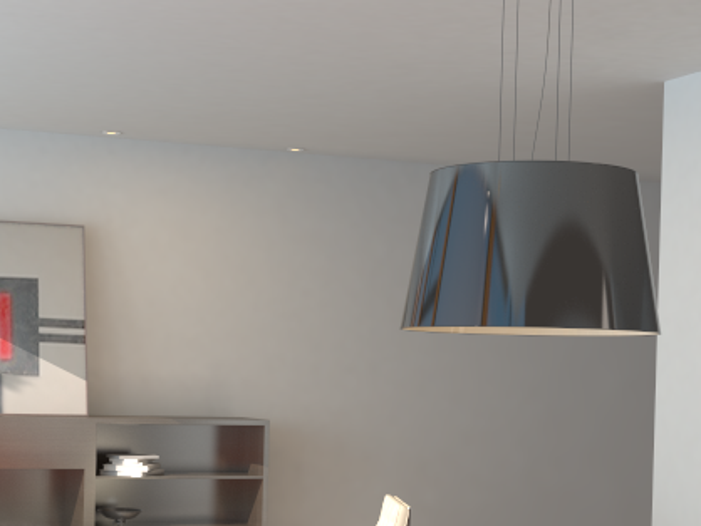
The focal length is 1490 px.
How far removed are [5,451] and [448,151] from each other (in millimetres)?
3902

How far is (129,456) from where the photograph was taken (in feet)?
32.7

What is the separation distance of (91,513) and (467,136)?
3618 millimetres

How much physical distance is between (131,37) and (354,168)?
4146 mm

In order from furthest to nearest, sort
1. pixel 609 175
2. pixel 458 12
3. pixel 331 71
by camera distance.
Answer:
pixel 331 71 > pixel 458 12 > pixel 609 175

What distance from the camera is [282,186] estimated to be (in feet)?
36.7

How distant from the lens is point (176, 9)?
6.88 metres

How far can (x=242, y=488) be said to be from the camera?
10.6 metres

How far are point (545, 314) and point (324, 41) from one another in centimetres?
464

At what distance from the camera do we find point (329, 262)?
11304mm

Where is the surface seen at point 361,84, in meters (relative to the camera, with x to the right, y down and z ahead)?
(0.06, -1.01, 8.58)

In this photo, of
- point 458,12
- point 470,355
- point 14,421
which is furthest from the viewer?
point 470,355

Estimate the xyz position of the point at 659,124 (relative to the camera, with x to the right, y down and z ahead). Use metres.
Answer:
(1.97, -0.87, 9.77)

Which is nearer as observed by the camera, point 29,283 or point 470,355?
point 29,283

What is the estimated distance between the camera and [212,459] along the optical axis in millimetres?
10664

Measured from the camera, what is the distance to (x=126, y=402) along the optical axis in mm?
10581

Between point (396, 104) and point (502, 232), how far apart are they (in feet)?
20.2

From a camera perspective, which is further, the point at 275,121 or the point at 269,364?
the point at 269,364

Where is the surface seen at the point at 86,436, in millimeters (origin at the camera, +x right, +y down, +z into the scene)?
(-1757, 1151, 9753)

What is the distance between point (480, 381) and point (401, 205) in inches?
60.1

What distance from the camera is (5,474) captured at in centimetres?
953

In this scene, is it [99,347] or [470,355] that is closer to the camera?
[99,347]

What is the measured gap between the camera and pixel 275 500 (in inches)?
434
